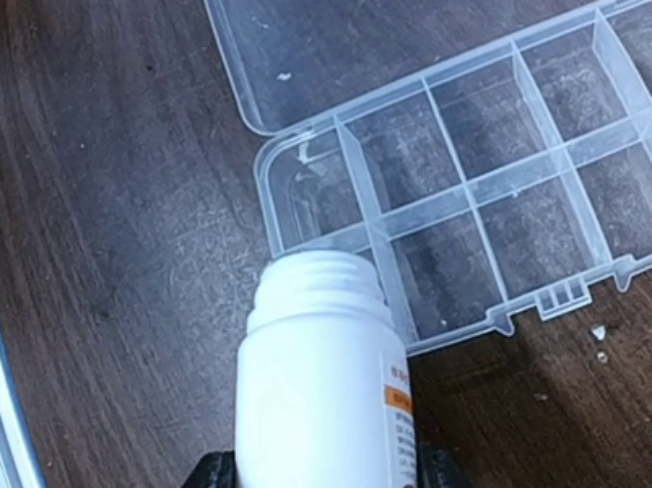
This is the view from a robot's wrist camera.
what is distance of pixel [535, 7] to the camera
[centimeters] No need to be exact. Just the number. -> 14
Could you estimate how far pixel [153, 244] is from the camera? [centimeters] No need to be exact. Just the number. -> 18
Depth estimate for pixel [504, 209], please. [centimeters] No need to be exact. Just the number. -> 14
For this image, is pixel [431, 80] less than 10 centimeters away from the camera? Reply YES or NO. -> NO
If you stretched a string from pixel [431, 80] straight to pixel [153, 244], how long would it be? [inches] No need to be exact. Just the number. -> 4
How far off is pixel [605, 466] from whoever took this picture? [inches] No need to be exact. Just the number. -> 5
